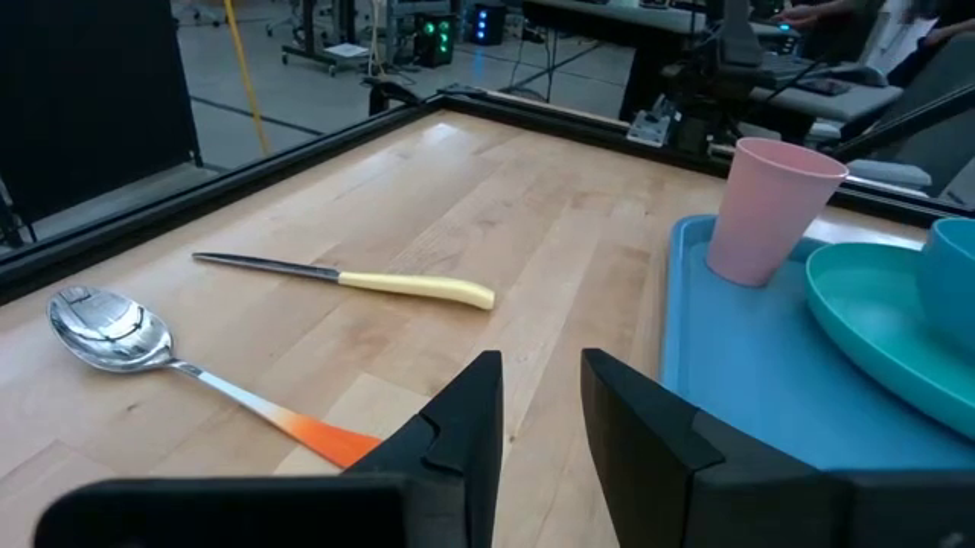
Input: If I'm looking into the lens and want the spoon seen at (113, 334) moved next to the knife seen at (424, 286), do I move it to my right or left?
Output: Left
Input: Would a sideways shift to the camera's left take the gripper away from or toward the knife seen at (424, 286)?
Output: Toward
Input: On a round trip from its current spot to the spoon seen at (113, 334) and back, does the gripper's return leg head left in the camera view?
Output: No
